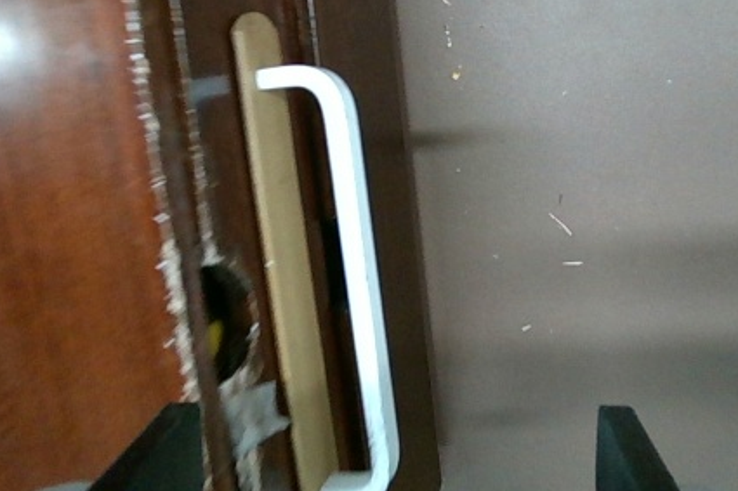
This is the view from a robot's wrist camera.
[INFO] hand-frame displacement to the handle at 355,266: Left: 0.8 in, then up: 0.9 in, then forward: 2.8 in
[INFO] required lateral move for the box at 4,179: Left
[INFO] gripper-frame vertical shift to the box at 4,179: Up: 2.1 in
